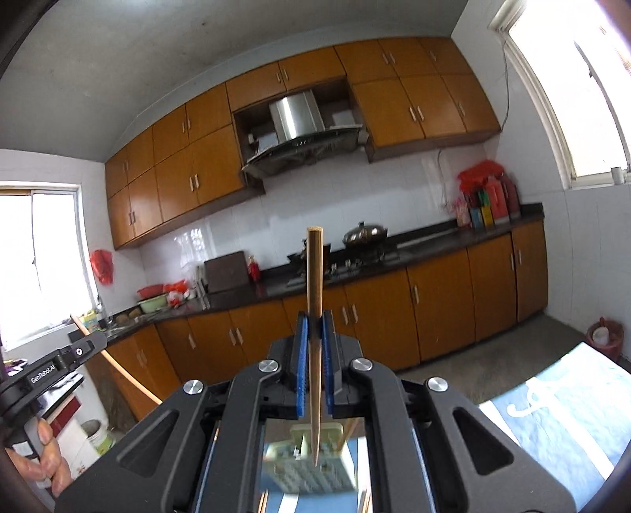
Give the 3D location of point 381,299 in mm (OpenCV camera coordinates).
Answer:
(393, 255, 1391)

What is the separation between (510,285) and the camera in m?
1.262

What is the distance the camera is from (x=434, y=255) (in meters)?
1.321

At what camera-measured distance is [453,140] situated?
5.039 ft

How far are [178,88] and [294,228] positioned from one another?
1793 millimetres

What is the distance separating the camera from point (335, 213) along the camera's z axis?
194.4 centimetres

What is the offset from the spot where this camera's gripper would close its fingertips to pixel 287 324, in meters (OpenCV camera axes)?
(-0.174, 0.386, 1.348)

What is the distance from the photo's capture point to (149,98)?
1556 mm

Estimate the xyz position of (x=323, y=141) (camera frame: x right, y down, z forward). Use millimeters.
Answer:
(54, -755, 1475)

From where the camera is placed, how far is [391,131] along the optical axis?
1.458m

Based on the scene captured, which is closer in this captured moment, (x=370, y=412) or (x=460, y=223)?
(x=370, y=412)

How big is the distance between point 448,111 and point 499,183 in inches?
25.85

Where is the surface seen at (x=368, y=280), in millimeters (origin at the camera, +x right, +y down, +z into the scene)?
(310, 141, 1386)

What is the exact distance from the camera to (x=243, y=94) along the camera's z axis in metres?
1.537

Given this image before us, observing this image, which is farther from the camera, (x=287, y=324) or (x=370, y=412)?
(x=287, y=324)

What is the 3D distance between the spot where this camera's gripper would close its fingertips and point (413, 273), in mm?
1349

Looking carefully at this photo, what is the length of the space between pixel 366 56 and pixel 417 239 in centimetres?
154.6

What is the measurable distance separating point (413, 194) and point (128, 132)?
288.3 centimetres

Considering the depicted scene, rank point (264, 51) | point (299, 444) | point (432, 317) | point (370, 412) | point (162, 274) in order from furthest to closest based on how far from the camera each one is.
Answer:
1. point (162, 274)
2. point (264, 51)
3. point (432, 317)
4. point (299, 444)
5. point (370, 412)

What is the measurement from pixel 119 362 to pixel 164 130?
192.5 centimetres

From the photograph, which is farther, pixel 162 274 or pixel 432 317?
pixel 162 274

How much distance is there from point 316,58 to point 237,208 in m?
1.447

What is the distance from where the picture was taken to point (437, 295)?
52.95 inches

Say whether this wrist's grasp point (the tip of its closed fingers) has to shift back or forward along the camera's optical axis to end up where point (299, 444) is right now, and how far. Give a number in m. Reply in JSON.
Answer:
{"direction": "forward", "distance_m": 0.179}

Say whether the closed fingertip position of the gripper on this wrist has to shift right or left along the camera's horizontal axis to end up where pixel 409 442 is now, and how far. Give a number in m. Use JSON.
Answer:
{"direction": "right", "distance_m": 0.023}

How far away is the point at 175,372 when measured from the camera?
66.02 inches

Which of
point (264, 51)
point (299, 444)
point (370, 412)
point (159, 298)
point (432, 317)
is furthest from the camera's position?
point (159, 298)
